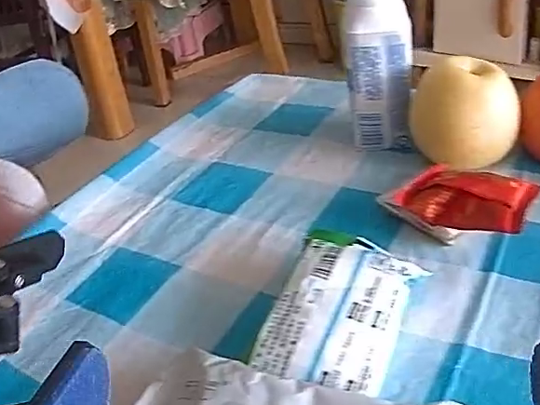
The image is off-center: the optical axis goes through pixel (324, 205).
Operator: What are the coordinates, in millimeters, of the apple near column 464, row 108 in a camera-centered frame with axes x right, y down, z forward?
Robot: (97, -53, 368)
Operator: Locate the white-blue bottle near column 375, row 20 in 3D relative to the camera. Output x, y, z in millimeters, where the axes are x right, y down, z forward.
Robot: (40, -117, 384)
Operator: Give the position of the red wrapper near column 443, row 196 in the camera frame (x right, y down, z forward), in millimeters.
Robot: (74, 5, 333)
